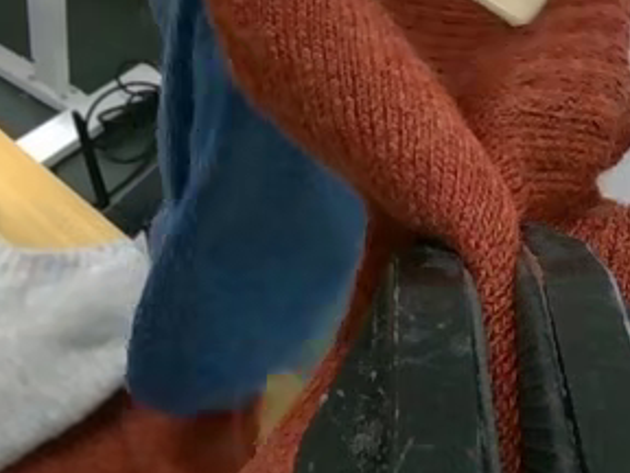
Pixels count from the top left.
Q1. the depth at the surface at (357,353)?
A1. I'd estimate 0.078 m.

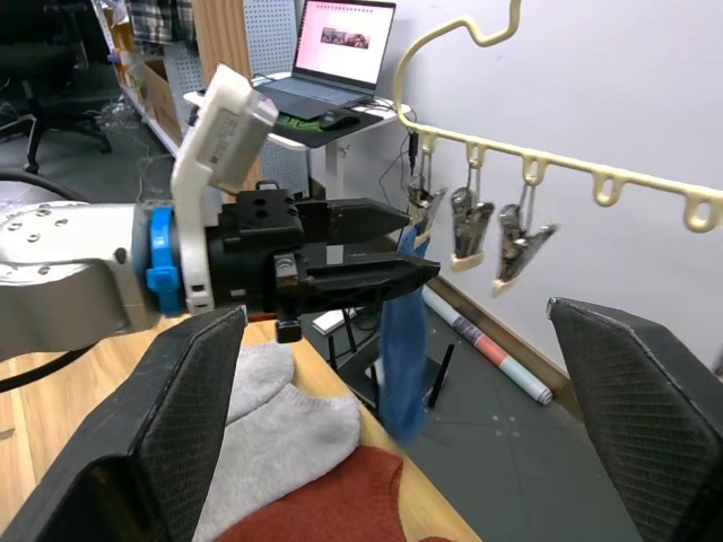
Q2. the depth at the laptop at (339,51)?
A2. I'd estimate 1.297 m.

